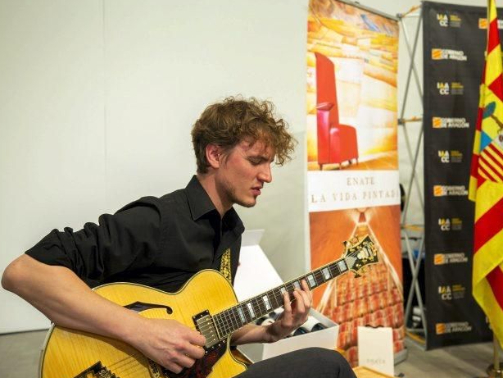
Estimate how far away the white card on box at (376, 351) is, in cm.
274.6
